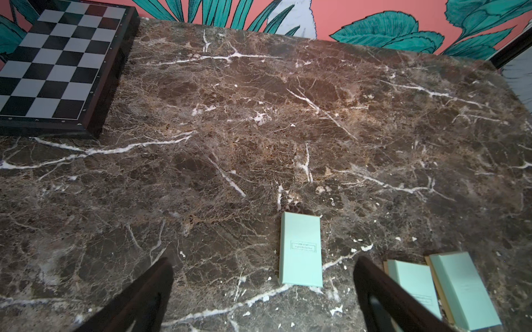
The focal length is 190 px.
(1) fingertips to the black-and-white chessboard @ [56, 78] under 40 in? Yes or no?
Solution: Yes
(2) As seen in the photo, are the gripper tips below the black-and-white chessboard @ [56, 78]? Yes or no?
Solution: Yes
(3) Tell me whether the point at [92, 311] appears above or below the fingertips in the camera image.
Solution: Below
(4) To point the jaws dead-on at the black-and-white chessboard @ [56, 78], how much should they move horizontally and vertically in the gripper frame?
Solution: 12.5 in left; 2.5 in up
